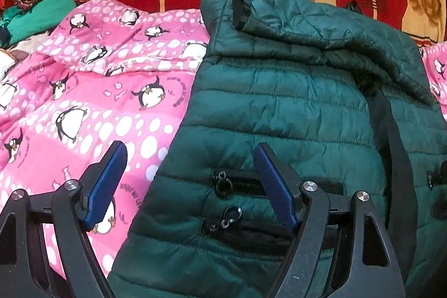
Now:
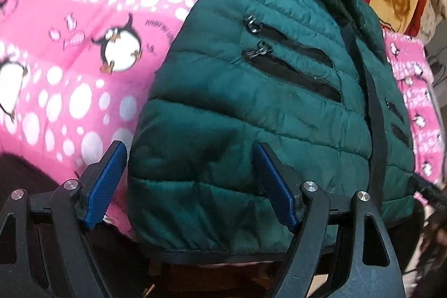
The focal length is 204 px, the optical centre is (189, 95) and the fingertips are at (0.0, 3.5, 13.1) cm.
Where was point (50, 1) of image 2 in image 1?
[51, 149]
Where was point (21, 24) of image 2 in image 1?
[33, 170]
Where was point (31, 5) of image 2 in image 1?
[38, 149]
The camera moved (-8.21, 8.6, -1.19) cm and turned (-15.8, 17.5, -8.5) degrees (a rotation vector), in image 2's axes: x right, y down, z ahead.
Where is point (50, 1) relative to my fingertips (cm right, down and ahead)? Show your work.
In image 1: (51, 149)
Lens distortion: large, but it mostly cancels out here
Without the rotation = (51, 149) rotated by (15.8, -17.5, 8.5) degrees = (-67, 67)
Shift in x = -67 - 50 = -117 px
Pixels from centre = -67 - 189 = -256 px
Depth = (focal length * move right - pixels from centre * move ahead) / shift = (204 * (-8.21) - (-256) * (-1.19)) / (-117) = (-1674.84 - 304.64) / (-117) = -1979.48 / (-117) = 16.9 cm
Right of the camera: about -15.5 cm
Down from the camera: about -10.5 cm
From the fingertips = (right, down, depth) - fingertips = (-15.5, -10.5, 16.9) - (0.0, 3.5, 13.1) = (-15.5, -14.0, 3.8) cm
Would the fingertips close on that exact spot? no
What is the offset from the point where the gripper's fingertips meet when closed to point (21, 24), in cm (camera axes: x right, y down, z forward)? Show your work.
In image 1: (33, 170)
Lens distortion: too large to triangulate
Estimated depth: about 14.1 cm
Right of the camera: about -16.7 cm
Down from the camera: about -7.1 cm
From the fingertips = (right, down, depth) - fingertips = (-16.7, -7.1, 14.1) - (0.0, 3.5, 13.1) = (-16.7, -10.6, 1.0) cm
Would the fingertips close on that exact spot? no
